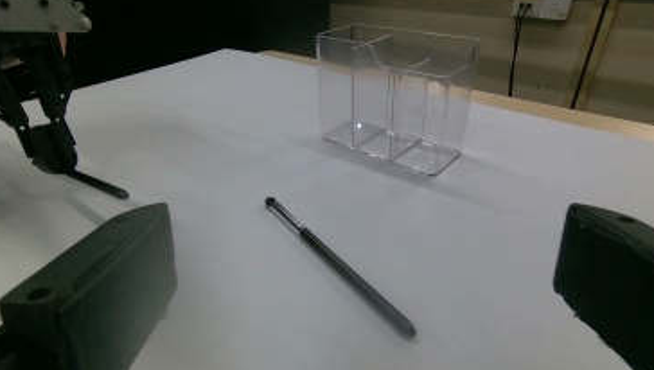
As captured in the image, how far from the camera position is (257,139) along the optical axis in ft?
1.314

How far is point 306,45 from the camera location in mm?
1416

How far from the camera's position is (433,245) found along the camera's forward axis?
0.255m

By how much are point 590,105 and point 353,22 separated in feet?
3.255

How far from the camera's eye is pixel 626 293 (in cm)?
7.4

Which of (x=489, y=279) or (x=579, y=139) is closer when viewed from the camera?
(x=489, y=279)

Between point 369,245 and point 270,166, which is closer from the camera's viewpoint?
point 369,245

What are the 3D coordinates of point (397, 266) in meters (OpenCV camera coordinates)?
(0.044, 0.050, 0.240)

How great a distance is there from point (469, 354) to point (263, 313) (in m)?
0.108

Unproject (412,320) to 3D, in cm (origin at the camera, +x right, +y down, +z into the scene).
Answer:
(4.5, 7.2, 20.6)

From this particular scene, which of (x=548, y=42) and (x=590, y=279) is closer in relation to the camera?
(x=590, y=279)

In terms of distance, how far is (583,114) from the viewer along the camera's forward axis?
477 millimetres

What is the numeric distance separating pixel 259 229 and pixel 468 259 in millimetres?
141

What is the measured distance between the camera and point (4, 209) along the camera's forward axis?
0.307m

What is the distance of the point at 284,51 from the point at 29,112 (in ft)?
3.117

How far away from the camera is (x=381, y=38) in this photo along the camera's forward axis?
344mm

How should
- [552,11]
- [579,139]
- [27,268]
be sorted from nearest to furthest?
[27,268], [579,139], [552,11]

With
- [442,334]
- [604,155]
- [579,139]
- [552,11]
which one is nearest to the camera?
[442,334]

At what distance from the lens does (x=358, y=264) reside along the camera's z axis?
0.243m

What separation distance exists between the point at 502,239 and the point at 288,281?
14.2 centimetres

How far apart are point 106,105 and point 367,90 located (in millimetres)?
362

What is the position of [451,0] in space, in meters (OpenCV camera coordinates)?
(0.462, -0.681, 1.440)

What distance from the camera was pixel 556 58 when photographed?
131.7 centimetres
